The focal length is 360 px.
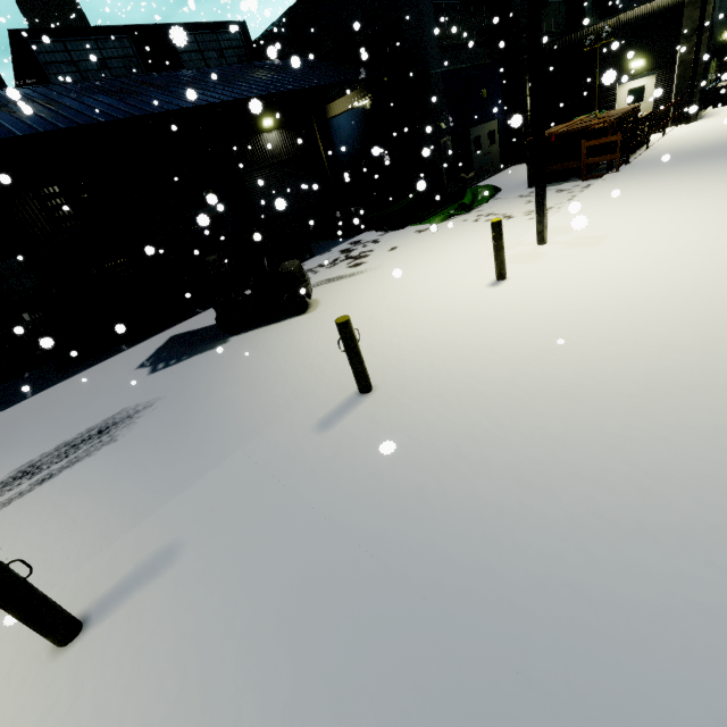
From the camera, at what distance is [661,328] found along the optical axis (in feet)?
15.1

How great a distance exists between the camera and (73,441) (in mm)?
6805

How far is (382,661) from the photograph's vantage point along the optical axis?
7.97 ft

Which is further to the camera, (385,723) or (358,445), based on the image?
(358,445)

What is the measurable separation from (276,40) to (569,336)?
80.8ft

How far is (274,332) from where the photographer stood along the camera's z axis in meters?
8.78

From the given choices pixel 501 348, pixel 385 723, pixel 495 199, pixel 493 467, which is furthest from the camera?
pixel 495 199

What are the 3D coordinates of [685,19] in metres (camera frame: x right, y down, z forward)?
(13.42, -14.32, 15.15)

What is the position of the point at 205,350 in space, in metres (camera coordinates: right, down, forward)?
(-3.94, -0.33, 9.05)

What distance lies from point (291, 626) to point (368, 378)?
3000mm

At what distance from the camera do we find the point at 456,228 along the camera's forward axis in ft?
40.9

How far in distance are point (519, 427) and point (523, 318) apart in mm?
2526

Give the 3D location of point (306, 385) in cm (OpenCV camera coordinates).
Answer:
(-97, 38, 616)

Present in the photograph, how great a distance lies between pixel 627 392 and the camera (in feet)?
12.6

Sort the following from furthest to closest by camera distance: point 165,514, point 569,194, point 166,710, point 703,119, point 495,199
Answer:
point 703,119 → point 495,199 → point 569,194 → point 165,514 → point 166,710

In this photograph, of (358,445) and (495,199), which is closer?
(358,445)

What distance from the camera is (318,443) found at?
4539 mm

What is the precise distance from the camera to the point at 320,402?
17.4ft

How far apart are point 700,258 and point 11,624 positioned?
9986 millimetres

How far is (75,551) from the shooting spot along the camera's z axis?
4316mm

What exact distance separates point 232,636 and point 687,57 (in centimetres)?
2494

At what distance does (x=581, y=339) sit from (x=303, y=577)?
14.5ft

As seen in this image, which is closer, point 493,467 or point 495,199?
point 493,467
